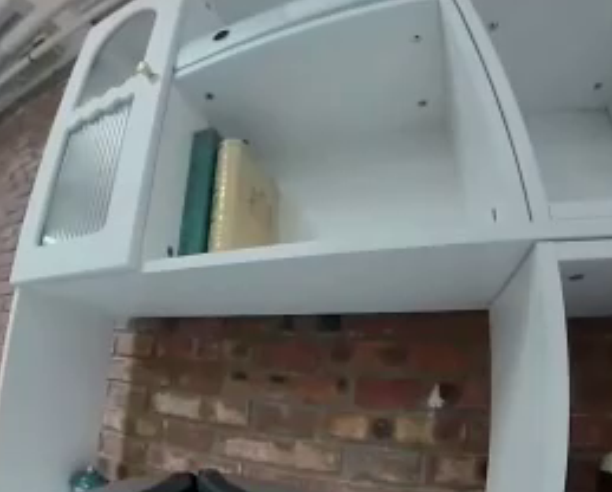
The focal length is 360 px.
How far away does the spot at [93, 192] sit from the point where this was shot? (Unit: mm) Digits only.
492
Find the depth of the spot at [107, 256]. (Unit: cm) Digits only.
41.3
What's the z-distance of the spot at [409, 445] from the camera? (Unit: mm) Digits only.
548
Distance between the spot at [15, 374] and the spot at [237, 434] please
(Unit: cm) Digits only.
43.1
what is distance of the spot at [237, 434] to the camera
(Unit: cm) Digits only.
61.9
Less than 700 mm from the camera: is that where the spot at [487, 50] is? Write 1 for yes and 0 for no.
1
